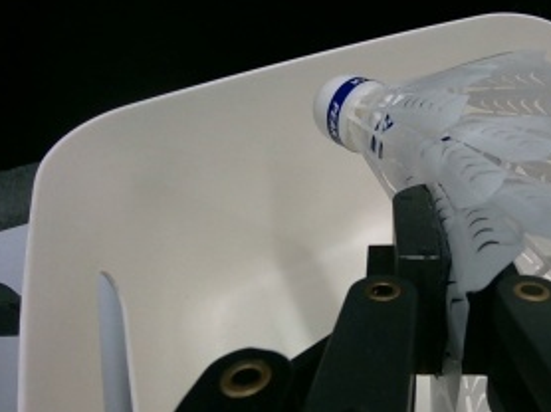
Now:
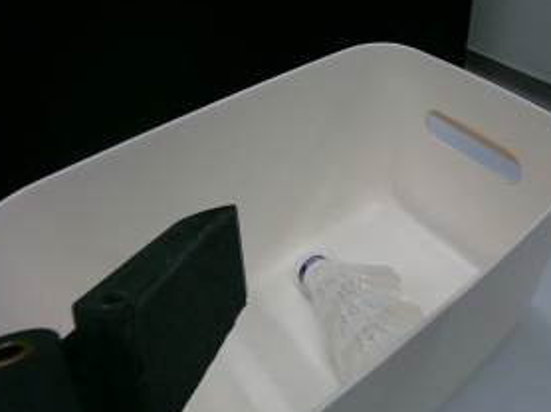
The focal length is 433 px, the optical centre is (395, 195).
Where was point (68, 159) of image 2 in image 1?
[163, 84]
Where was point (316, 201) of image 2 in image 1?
hidden
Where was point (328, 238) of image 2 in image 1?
hidden
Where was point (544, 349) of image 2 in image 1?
out of view
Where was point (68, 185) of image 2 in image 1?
[158, 114]
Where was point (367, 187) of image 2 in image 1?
hidden
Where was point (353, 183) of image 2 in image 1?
hidden
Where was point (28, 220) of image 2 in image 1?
[113, 145]
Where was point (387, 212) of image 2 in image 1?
hidden
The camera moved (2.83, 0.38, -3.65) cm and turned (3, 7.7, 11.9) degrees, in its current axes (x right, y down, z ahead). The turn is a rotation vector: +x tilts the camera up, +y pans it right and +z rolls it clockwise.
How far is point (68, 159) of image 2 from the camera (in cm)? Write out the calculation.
Match in image 1: (163, 84)
Lens distortion: small
With the camera's turn undone = (163, 84) rotated by (-3, -7.7, -11.9) degrees = (67, 159)
Parallax in x = 67 - 68 = -1 px, too small to triangulate
Estimated depth ≈ 80.2 cm
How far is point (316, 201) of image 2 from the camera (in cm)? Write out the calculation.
Match in image 1: hidden, so can't triangulate
Estimated depth ≈ 34.3 cm
